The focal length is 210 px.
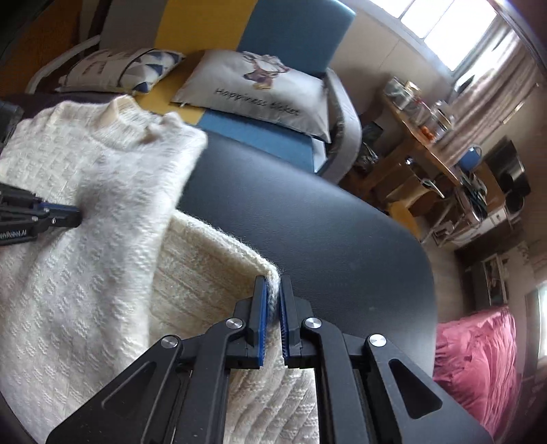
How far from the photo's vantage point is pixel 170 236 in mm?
141

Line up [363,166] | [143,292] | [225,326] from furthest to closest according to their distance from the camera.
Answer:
1. [363,166]
2. [143,292]
3. [225,326]

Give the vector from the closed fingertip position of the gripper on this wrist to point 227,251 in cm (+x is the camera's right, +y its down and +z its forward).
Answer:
(-2.8, -2.1, 0.3)

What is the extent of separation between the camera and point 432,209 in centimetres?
122.7

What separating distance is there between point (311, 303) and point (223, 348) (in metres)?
0.162

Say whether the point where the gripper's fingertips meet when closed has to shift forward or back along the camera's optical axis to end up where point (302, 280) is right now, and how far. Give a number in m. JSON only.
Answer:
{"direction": "forward", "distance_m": 0.087}

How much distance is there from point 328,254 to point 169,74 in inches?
35.87

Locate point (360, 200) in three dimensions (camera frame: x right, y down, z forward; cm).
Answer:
(15.1, -4.5, 32.4)

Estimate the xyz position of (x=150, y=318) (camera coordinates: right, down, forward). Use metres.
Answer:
(-0.086, 0.066, 0.125)

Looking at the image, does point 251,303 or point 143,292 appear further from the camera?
point 143,292

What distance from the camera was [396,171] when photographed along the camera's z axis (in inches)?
34.49

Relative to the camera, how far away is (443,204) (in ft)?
3.641

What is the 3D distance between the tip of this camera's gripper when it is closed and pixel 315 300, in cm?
10.2

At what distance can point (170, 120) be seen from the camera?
0.211 m

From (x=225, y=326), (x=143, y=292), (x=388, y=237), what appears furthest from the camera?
(x=388, y=237)

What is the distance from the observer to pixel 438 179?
0.886 meters

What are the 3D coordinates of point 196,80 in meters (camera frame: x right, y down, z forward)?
(-0.236, -0.481, 0.530)

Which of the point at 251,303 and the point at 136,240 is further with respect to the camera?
the point at 136,240

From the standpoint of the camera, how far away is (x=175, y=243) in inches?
5.51

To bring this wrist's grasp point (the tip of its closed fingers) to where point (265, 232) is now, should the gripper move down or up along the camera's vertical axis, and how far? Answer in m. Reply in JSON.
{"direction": "up", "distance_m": 0.031}

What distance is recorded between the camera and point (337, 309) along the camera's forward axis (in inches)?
8.39

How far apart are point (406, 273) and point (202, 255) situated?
31.7 centimetres

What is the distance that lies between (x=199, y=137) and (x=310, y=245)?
17.7 centimetres

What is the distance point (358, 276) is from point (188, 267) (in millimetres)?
205

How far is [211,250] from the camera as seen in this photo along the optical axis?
0.445ft

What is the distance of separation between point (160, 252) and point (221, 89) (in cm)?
62.0

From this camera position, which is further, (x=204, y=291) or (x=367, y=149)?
(x=367, y=149)
